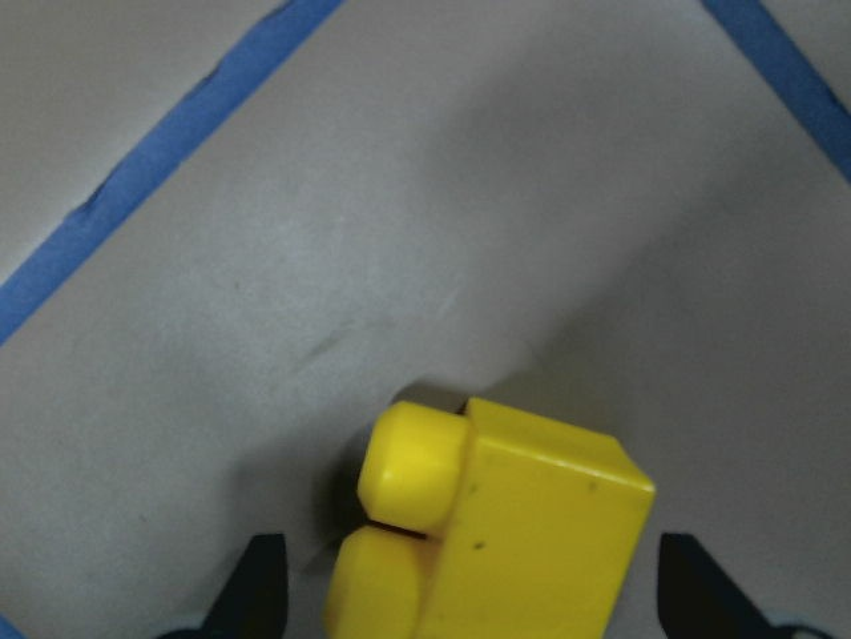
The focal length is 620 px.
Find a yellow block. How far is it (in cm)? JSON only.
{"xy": [519, 509], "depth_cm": 12.2}
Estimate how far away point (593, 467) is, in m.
0.12
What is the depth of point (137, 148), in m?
0.14
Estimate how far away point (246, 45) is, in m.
0.14
